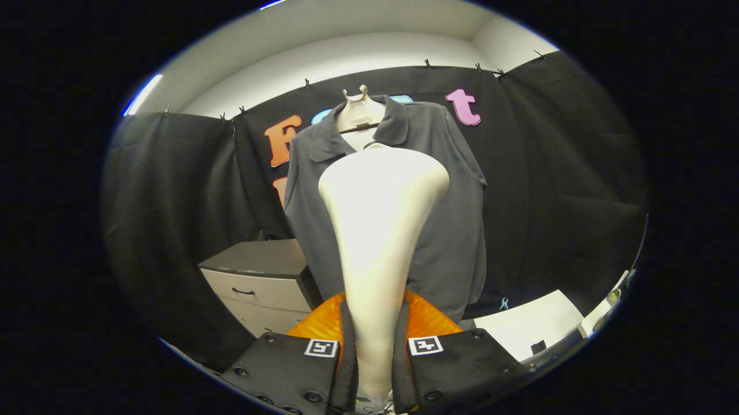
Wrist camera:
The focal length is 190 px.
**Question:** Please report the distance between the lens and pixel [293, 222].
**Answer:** 15.9 in

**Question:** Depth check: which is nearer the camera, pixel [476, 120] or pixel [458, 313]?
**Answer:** pixel [458, 313]

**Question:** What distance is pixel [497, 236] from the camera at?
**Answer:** 37.5 in

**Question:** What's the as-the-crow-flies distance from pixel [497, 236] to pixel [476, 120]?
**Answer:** 31.3 in

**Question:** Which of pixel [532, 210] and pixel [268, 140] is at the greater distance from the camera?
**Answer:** pixel [268, 140]

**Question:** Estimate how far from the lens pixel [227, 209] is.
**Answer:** 40.2 in

